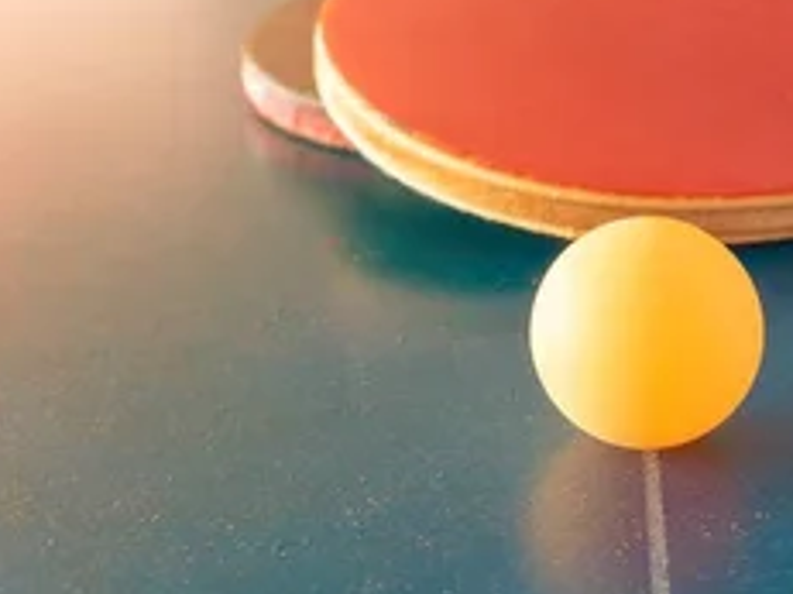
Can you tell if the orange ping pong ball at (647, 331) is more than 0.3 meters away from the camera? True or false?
True.
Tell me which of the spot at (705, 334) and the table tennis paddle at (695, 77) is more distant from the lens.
The table tennis paddle at (695, 77).
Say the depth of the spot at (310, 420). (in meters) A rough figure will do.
About 0.49 meters.
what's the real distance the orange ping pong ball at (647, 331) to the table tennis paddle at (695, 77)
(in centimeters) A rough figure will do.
About 13 centimeters.
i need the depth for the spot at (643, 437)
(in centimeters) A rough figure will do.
About 48 centimeters.
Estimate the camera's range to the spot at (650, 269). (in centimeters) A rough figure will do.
About 47 centimeters.
